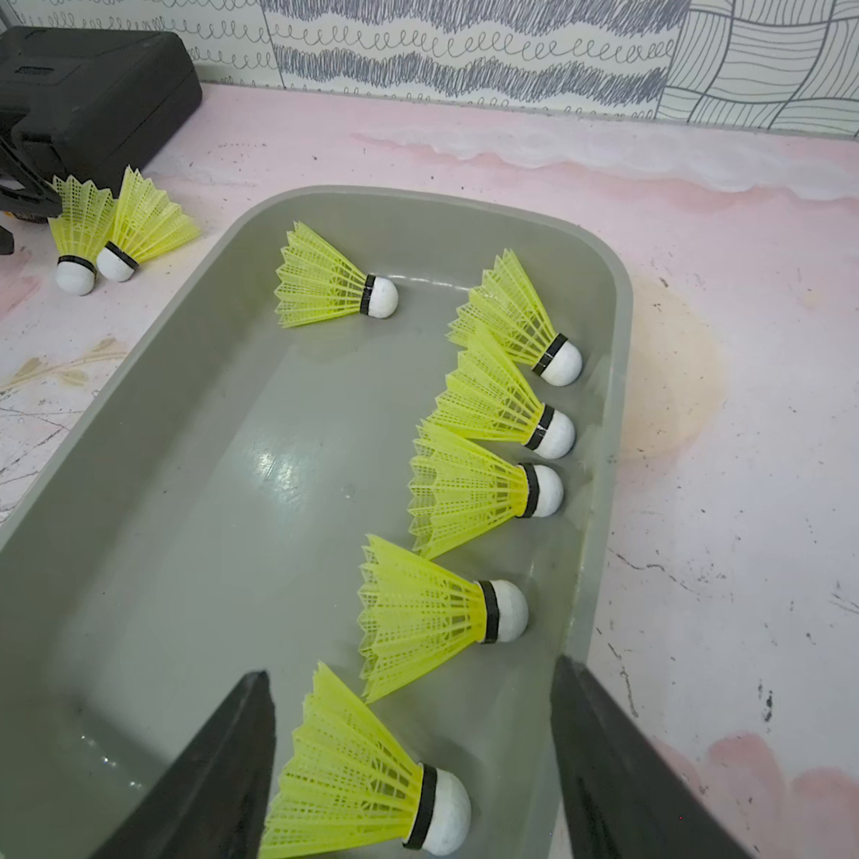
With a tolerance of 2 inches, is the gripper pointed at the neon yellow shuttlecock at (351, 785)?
no
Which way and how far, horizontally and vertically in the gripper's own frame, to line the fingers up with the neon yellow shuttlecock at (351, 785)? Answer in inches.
0.9 inches left; 3.9 inches down.
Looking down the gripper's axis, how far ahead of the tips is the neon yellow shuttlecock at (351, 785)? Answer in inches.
1.5 inches forward.
